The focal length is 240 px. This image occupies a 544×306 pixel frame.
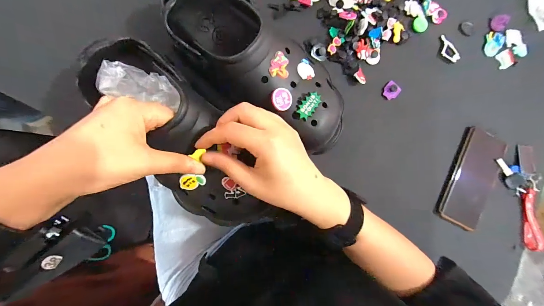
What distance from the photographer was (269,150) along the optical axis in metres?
0.21

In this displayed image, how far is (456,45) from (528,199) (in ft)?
0.94

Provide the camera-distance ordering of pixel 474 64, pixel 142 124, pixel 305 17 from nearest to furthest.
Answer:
pixel 142 124 < pixel 305 17 < pixel 474 64

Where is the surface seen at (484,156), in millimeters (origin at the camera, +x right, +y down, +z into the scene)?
(353, 6, 393)

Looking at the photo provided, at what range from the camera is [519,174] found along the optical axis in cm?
39.6

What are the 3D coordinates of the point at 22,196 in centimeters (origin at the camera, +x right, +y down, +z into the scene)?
(-15.4, 2.7, 14.6)

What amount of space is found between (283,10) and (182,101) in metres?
0.24

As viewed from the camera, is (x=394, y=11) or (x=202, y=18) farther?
(x=394, y=11)

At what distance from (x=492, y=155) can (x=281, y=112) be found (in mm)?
377

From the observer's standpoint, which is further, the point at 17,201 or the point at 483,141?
the point at 483,141

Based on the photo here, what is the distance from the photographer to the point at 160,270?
1.607 ft

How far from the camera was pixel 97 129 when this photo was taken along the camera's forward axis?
17.5cm

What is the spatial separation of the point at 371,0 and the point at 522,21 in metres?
0.29

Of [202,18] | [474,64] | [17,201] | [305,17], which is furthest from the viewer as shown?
[474,64]

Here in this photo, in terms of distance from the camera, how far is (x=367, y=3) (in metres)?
0.37

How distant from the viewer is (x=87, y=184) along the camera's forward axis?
0.17 m

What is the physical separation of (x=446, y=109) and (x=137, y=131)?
0.46m

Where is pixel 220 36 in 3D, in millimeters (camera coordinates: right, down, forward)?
(-66, -150, 304)

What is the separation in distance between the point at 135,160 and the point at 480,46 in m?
0.55

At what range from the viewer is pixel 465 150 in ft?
1.27

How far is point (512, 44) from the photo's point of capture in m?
0.41

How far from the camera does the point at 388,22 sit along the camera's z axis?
37.8 cm

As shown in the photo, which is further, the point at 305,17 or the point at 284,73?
the point at 305,17
